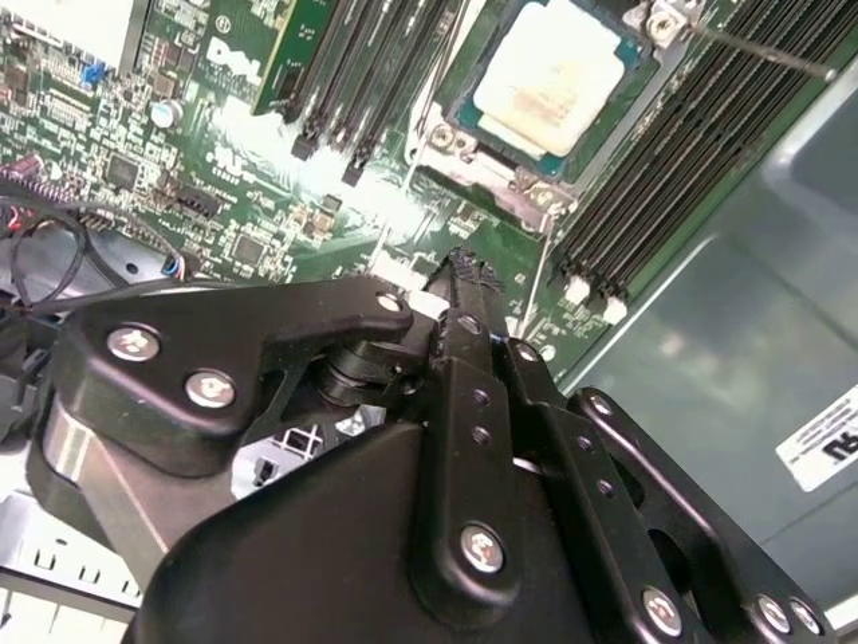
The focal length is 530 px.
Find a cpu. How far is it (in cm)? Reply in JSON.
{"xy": [557, 74], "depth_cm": 18.7}
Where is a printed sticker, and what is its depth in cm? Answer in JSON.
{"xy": [821, 435], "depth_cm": 14.3}
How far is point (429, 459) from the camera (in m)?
0.076
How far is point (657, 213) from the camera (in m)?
0.218
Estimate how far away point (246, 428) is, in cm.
6.9
